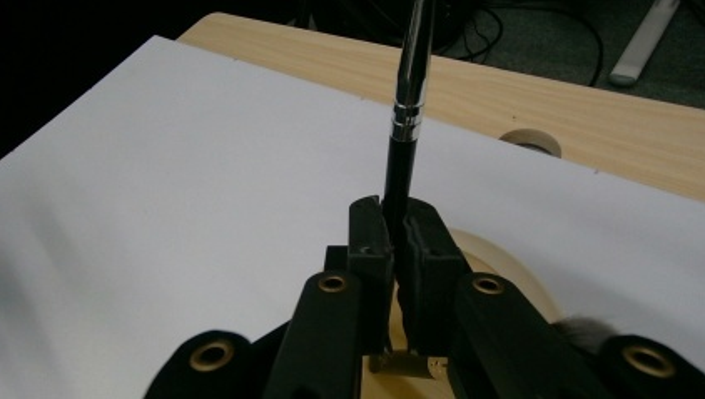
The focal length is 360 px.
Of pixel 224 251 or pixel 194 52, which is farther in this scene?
pixel 194 52

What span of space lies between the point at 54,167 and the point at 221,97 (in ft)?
0.726

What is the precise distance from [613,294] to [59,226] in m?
0.473

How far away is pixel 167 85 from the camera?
0.457m

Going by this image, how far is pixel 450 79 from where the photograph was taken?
13.94 inches

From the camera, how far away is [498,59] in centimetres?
128.8

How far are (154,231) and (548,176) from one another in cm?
32.2

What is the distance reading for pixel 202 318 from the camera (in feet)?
0.851

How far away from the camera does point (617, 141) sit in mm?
269

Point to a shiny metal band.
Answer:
(406, 116)

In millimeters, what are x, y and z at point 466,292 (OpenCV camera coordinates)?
(22, 18, 69)

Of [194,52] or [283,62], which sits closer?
[283,62]

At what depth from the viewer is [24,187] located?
42.0cm

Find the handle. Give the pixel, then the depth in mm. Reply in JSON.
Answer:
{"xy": [400, 177], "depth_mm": 92}

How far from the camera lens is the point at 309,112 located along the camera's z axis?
1.151 feet

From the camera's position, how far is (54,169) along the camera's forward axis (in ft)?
1.397

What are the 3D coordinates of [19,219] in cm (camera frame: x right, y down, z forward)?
(-36.1, 2.2, 39.0)

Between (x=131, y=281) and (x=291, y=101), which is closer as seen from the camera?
(x=131, y=281)

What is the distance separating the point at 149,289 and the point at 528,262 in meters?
0.279

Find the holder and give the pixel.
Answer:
(507, 266)
